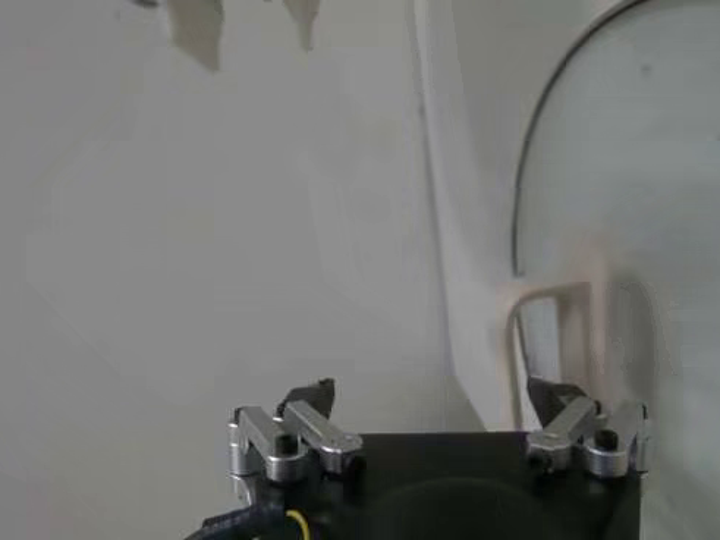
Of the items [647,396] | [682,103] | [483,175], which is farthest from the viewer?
[483,175]

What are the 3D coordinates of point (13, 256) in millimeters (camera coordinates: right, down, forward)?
(-389, -15, 580)

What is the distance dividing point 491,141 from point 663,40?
0.640 feet

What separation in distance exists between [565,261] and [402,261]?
0.347m

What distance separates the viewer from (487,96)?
0.363 meters

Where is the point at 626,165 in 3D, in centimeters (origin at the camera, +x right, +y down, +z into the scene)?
(12.1, -4.7, 20.7)

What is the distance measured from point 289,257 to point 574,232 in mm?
402

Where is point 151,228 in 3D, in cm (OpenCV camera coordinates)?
(-24.1, -4.8, 58.6)

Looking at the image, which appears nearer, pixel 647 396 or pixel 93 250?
pixel 647 396

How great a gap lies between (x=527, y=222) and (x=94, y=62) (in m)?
0.492

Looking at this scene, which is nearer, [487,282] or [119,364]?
[487,282]

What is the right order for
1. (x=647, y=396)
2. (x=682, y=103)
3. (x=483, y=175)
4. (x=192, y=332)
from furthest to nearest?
(x=192, y=332) → (x=483, y=175) → (x=647, y=396) → (x=682, y=103)

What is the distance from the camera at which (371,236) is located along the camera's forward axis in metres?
0.614

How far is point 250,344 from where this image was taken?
0.628 m

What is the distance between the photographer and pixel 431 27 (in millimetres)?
477

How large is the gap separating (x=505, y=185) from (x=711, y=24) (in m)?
0.208

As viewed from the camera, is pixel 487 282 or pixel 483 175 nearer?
pixel 483 175

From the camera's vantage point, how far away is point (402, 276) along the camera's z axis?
0.628m

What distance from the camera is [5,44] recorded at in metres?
0.534

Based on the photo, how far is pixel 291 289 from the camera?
2.026 feet

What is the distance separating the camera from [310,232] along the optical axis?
605 mm

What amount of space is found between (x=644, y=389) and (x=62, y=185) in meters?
0.603

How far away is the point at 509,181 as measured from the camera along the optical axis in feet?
1.137
